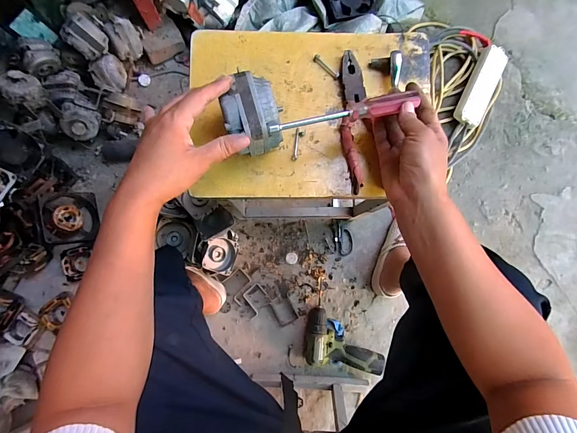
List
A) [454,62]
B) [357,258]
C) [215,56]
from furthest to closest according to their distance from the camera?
[454,62] > [357,258] > [215,56]

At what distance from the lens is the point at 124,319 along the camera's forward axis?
295 mm

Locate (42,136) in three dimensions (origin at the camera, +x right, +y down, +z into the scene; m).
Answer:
(-0.583, -0.188, 0.767)

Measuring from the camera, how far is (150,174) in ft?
0.99

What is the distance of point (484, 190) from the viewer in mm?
910

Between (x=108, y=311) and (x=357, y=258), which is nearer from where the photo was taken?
(x=108, y=311)

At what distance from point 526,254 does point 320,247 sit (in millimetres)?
571

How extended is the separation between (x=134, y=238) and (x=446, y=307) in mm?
319

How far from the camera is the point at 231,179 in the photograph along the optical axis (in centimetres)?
42.7

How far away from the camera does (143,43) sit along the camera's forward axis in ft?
2.71

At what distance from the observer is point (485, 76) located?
88.0 centimetres

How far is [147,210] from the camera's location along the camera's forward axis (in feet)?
1.00

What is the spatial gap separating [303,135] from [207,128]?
0.429 feet

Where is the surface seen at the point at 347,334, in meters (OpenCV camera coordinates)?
(0.152, 0.305, 0.829)

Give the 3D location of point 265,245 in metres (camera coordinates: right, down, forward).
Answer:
(-0.061, 0.078, 0.853)

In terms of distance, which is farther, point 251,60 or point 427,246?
point 251,60

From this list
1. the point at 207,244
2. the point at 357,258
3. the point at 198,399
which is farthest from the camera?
the point at 357,258

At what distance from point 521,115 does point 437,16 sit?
0.41 metres

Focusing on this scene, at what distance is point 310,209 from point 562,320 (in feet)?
2.47

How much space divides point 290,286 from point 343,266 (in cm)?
15.0

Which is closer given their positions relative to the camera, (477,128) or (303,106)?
(303,106)

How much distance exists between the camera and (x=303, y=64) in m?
0.45

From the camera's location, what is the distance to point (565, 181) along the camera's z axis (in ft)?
2.99
